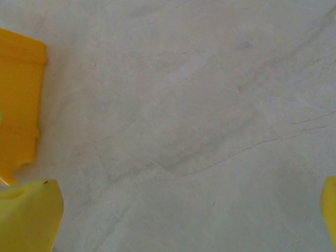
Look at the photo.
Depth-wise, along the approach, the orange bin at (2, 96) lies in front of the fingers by 20.0 centimeters.
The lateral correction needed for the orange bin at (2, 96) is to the left.
